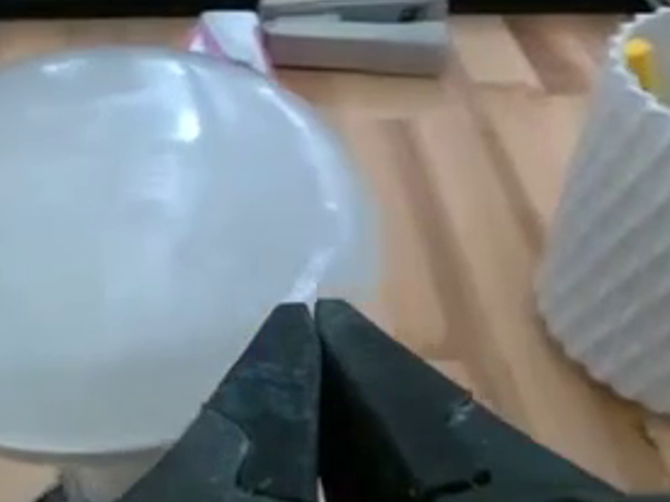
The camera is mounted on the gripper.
Prompt: which one closer to camera, the spot at pixel <40, 386> or the spot at pixel <486, 1>?
Response: The spot at pixel <40, 386>

Prompt: If you stretched a string from the spot at pixel <576, 84> straight to the spot at pixel <488, 125>, how long would it be, in centimeters? Roughly is fine. Don't use digits.
Response: Eight centimetres

Prompt: Now find how far the spot at pixel <420, 478> is from the spot at pixel <486, 1>. I need it in centimeters. Roughly is fine. Don't use digits.
Response: Fifty-six centimetres

Prompt: The spot at pixel <54, 320> — depth, in centimeters? Roughly is fine. Don't use digits.
Response: Eleven centimetres

Prompt: What's the distance from my viewpoint to the spot at pixel <488, 125>, in centimeters? Roughly is fine. Don't use digits.
Response: Forty-seven centimetres

Prompt: Can you estimate how far the spot at pixel <40, 386> is from the spot at pixel <54, 320>, in centimeters? Roughly is fine. Don't use digits.
Response: One centimetre

Prompt: What is the distance between the camera and the spot at pixel <420, 478>, in centimeters? Roughly is fine. Don't use digits.
Response: Six centimetres

Prompt: Does the camera see the spot at pixel <110, 298> from a shorter distance than the spot at pixel <576, 84>? (Y/N)
Response: Y

